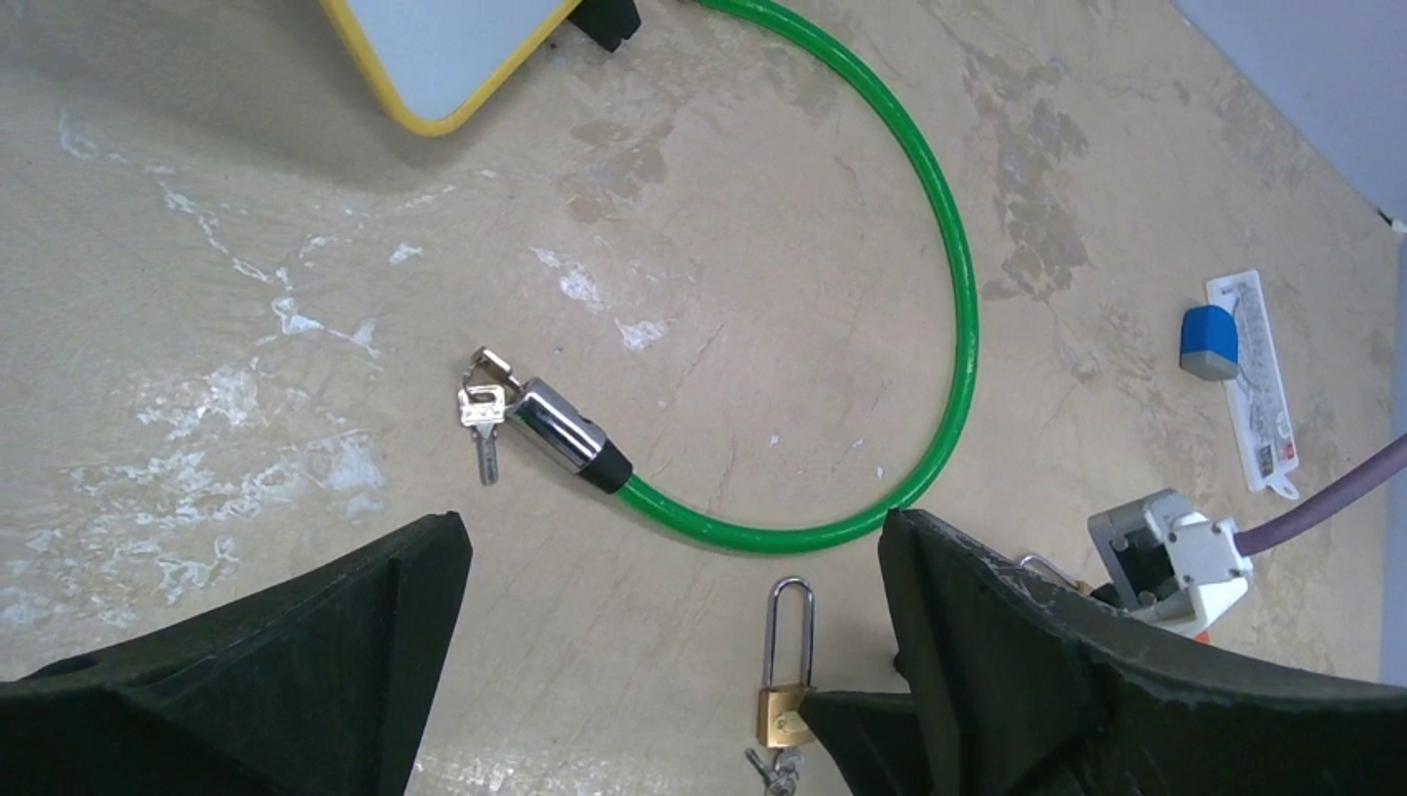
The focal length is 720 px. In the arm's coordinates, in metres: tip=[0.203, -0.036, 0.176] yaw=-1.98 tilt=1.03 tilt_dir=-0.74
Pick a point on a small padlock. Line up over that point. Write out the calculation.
Small padlock: at (783, 730)
Where the gripper would land: (501, 506)
Gap right in the image: about 0.140 m
Gap up in the image: about -0.112 m
Image right, in the arm's axes = (cos(yaw), sin(yaw)) = (cos(-1.98), sin(-1.98)) = (-0.398, -0.917)
Image up, in the arm's axes = (-sin(yaw), cos(yaw)) = (0.917, -0.398)
Move = gap right * image right + gap up * image up = 0.140 * (-0.398, -0.917) + (-0.112) * (0.917, -0.398) = (-0.158, -0.084) m
Goal = tip + move = (0.203, -0.036) + (-0.158, -0.084) = (0.045, -0.120) m
Distance to move = sqrt((-0.158)^2 + (-0.084)^2) = 0.179 m
Lined up before moving (within 0.02 m)? 0.179 >= 0.02, so no
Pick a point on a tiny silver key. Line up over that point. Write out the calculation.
Tiny silver key: at (481, 397)
Where the gripper would land: (501, 506)
Gap right in the image: about -0.009 m
Gap up in the image: about 0.046 m
Image right, in the arm's axes = (cos(yaw), sin(yaw)) = (cos(-1.98), sin(-1.98)) = (-0.398, -0.917)
Image up, in the arm's axes = (-sin(yaw), cos(yaw)) = (0.917, -0.398)
Move = gap right * image right + gap up * image up = -0.009 * (-0.398, -0.917) + 0.046 * (0.917, -0.398) = (0.046, -0.010) m
Goal = tip + move = (0.203, -0.036) + (0.046, -0.010) = (0.249, -0.046) m
Distance to move = sqrt(0.046^2 + (-0.010)^2) = 0.047 m
Lined up before moving (within 0.02 m)? 0.047 >= 0.02, so no
